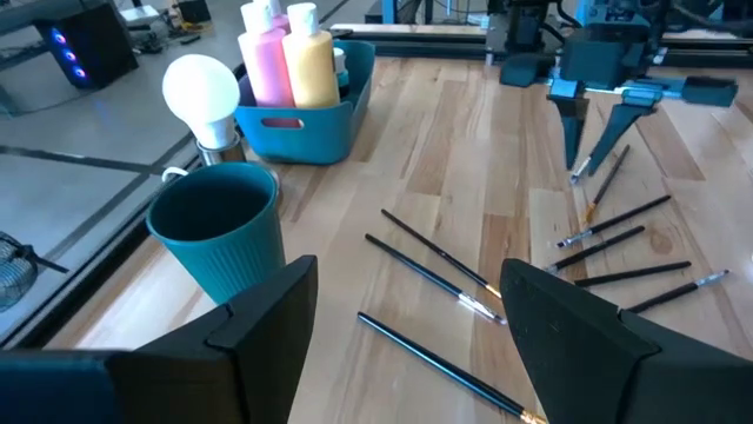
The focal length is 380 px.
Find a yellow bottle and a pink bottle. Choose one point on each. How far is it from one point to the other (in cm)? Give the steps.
Yellow bottle: at (307, 42), depth: about 36.7 cm
Pink bottle: at (260, 41), depth: about 37.8 cm
Difference in the image plane: about 4.9 cm
Depth difference = 37.8 - 36.7 = 1.1 cm
Straight-line distance = sqrt(difference in the image plane^2 + depth difference^2) = sqrt(4.9^2 + 1.1^2) = 5.0 cm
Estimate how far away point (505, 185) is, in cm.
40.2
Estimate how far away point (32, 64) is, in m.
3.271
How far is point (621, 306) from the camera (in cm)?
28.7
